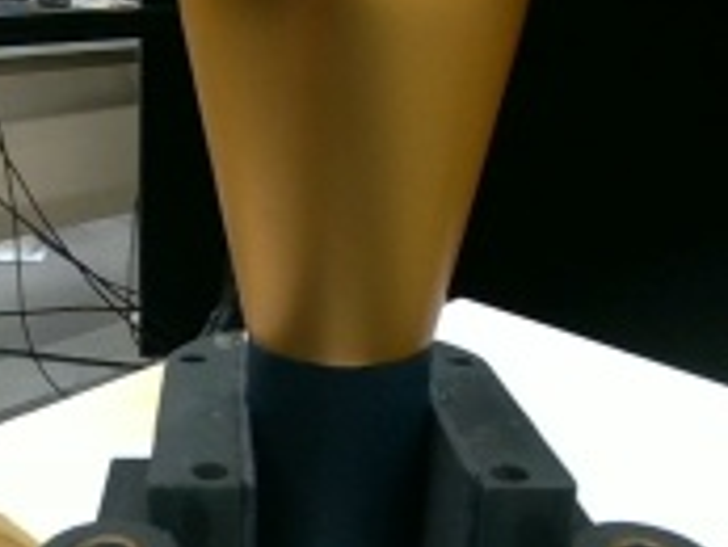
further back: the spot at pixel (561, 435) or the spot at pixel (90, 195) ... spot at pixel (90, 195)
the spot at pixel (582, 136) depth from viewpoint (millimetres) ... 1232
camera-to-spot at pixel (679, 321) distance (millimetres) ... 1195
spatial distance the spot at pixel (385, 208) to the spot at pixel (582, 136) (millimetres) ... 1202
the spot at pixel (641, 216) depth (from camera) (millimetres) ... 1201
